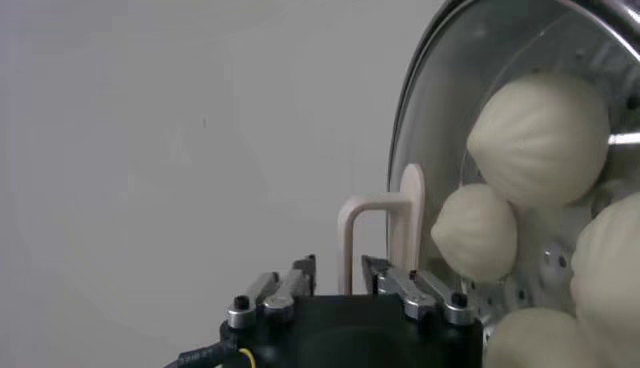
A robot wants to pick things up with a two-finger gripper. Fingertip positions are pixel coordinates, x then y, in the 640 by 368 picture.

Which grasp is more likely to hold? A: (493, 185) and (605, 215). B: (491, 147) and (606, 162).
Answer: B

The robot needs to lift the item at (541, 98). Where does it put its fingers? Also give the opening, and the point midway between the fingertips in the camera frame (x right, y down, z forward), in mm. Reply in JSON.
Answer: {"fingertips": [[505, 205], [563, 68]], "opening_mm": 87, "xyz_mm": [124, -26, 192]}

